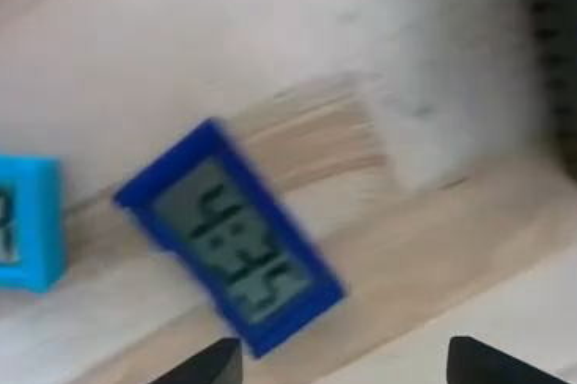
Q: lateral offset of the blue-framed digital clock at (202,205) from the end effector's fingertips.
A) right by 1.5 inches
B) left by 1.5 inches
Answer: B) left by 1.5 inches
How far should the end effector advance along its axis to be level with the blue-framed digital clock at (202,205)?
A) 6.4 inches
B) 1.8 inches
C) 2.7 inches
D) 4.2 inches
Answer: B) 1.8 inches
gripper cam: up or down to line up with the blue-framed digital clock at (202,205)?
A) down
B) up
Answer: B) up
